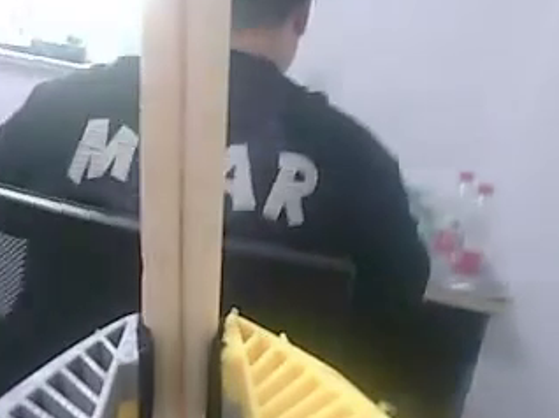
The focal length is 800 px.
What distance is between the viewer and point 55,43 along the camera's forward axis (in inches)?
88.34

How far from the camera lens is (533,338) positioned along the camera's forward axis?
196.0 cm

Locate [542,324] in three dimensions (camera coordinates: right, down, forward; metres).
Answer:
(0.618, 0.271, 1.934)

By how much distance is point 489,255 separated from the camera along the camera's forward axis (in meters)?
2.11

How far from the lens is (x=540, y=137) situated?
2028 mm

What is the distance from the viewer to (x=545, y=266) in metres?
1.94

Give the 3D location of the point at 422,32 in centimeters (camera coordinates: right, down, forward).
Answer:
(36.6, -45.2, 205.5)

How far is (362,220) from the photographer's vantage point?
0.93 meters

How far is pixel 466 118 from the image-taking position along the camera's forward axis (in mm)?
2068

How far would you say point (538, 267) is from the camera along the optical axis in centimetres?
197.0

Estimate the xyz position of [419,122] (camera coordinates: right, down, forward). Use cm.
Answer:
(36.1, -22.6, 208.6)

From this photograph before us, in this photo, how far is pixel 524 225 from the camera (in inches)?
80.32
